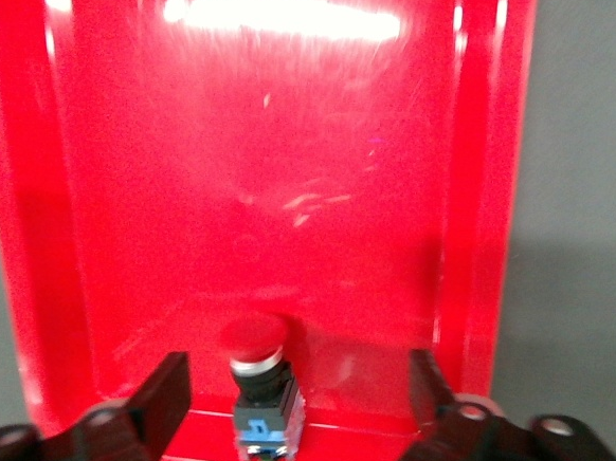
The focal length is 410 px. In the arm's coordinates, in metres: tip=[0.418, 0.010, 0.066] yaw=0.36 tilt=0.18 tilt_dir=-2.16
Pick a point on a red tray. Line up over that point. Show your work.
Red tray: at (219, 144)
Spot straight below the gripper: (327, 310)
Error right in the image: about -0.057 m
Error up in the image: about 0.094 m
Image right, in the arm's axes = (cos(yaw), sin(yaw)) = (cos(0.36), sin(0.36)) = (0.936, 0.352)
Image up, in the arm's axes = (-sin(yaw), cos(yaw)) = (-0.352, 0.936)
Move = error right * image right + error up * image up = -0.057 * (0.936, 0.352) + 0.094 * (-0.352, 0.936) = (-0.086, 0.068) m
Target = tip + move = (0.418, 0.010) + (-0.086, 0.068) = (0.332, 0.078) m
Distance to move = sqrt((-0.086)^2 + 0.068^2) = 0.110 m
Lined up before the move (within 0.02 m)? 0.110 >= 0.02, so no
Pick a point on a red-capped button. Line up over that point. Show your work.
Red-capped button: at (254, 336)
Spot straight below the gripper: (327, 310)
Error right in the image: about -0.044 m
Error up in the image: about -0.019 m
Image right, in the arm's axes = (cos(yaw), sin(yaw)) = (cos(0.36), sin(0.36)) = (0.936, 0.352)
Image up, in the arm's axes = (-sin(yaw), cos(yaw)) = (-0.352, 0.936)
Move = error right * image right + error up * image up = -0.044 * (0.936, 0.352) + (-0.019) * (-0.352, 0.936) = (-0.034, -0.033) m
Target = tip + move = (0.418, 0.010) + (-0.034, -0.033) = (0.384, -0.023) m
Distance to move = sqrt((-0.034)^2 + (-0.033)^2) = 0.047 m
Lined up before the move (within 0.02 m)? 0.047 >= 0.02, so no
